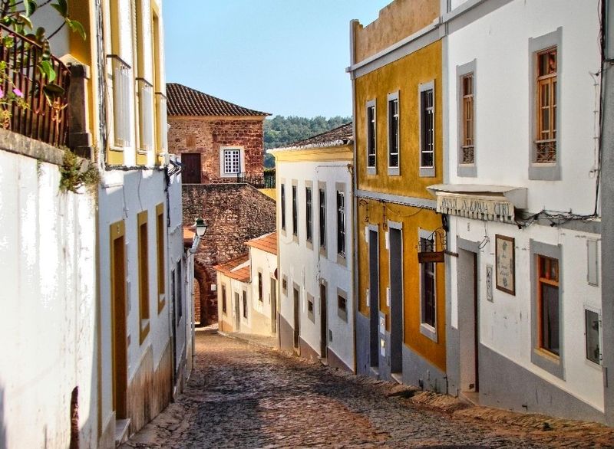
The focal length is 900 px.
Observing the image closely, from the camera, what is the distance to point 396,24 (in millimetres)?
16516

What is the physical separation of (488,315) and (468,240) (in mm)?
1199

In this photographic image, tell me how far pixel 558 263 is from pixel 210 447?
14.2 feet

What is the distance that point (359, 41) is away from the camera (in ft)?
65.3

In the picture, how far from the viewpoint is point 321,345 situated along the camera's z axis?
23.2 metres

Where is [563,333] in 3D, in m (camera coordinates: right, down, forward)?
(2.79, 1.19, 9.82)

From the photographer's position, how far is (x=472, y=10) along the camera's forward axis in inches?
495

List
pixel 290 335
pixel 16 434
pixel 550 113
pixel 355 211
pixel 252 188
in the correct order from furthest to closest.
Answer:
1. pixel 252 188
2. pixel 290 335
3. pixel 355 211
4. pixel 550 113
5. pixel 16 434

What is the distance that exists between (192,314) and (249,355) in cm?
312

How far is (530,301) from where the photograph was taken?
10750 mm

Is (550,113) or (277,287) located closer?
(550,113)

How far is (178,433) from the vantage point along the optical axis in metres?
11.3

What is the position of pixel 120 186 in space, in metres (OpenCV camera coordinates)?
(-1.95, -0.40, 9.43)

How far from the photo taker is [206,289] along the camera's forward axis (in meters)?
39.6

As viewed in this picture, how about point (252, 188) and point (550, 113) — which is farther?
point (252, 188)

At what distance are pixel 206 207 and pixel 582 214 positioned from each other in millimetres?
30003

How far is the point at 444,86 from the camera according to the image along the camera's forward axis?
45.4 ft

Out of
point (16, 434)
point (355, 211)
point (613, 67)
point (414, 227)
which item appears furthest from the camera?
point (355, 211)

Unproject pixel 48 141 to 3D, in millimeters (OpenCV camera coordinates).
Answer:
(-1883, -607, 6598)

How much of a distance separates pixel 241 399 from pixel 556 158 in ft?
25.1

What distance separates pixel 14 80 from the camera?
19.0 feet

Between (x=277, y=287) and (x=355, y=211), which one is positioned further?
(x=277, y=287)

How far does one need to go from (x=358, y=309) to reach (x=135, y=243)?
961 centimetres
